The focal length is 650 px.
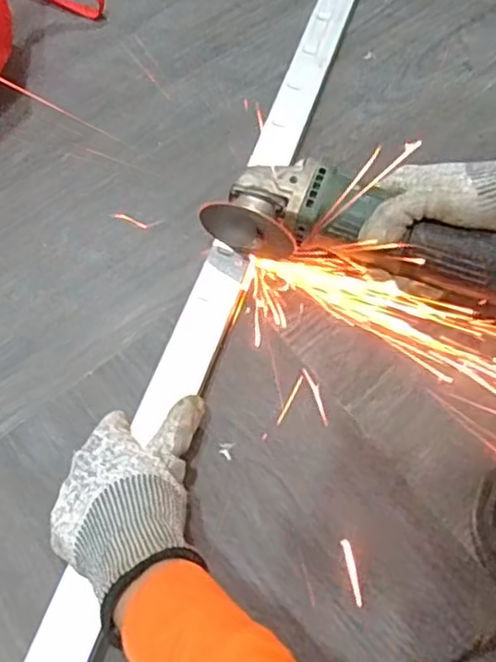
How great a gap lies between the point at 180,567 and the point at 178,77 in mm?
496

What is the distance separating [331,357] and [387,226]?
13.6cm

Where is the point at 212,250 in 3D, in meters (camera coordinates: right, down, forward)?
(-0.033, -0.075, 0.593)

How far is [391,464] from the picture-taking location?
0.568 meters

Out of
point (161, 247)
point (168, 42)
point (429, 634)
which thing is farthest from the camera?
point (168, 42)

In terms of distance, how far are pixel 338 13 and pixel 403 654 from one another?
60.3 centimetres

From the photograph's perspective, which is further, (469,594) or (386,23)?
(386,23)

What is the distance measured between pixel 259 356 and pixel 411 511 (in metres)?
0.165

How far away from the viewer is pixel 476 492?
562mm

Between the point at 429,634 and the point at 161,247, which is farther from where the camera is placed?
the point at 161,247

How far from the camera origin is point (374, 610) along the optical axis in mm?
540

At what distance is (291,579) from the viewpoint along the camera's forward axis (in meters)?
0.537

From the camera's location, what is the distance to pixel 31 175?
62.2 cm

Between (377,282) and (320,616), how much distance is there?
0.848 ft

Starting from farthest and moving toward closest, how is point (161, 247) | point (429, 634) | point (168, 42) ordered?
point (168, 42)
point (161, 247)
point (429, 634)

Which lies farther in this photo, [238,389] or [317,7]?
[317,7]

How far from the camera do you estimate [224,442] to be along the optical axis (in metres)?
0.560

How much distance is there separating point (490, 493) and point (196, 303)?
0.271 meters

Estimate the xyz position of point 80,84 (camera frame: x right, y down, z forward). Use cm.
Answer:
(-18.0, -26.6, 65.8)

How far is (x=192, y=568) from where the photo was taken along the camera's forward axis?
38.2cm

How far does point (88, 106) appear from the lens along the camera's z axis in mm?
652

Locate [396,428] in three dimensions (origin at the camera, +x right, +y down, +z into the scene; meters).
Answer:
(0.119, 0.076, 0.580)

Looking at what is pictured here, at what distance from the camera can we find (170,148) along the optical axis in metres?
0.641
